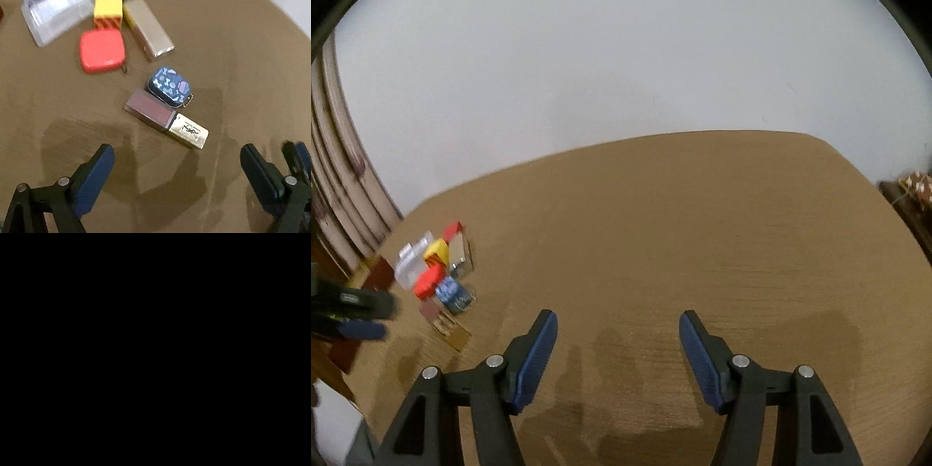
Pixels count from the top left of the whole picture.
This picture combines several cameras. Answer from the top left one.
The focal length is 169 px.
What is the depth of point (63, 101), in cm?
12.5
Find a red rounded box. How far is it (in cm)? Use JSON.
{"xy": [103, 51], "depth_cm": 13.5}
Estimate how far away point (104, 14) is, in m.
0.13
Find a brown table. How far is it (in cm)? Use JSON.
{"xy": [248, 66], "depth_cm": 22.5}
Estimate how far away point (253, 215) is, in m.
0.17
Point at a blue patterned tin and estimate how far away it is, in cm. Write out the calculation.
Position in the image: (169, 87)
Edges: (162, 101), (179, 74)
Apparent span = √((179 - 162)² + (101 - 74)²) = 32 px
Real span ≈ 2.8 cm
Distance from the camera = focal length · real span / apparent span = 169 · 2.8 / 32 = 14.8 cm
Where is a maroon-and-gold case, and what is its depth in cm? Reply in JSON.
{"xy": [167, 122], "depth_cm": 14.0}
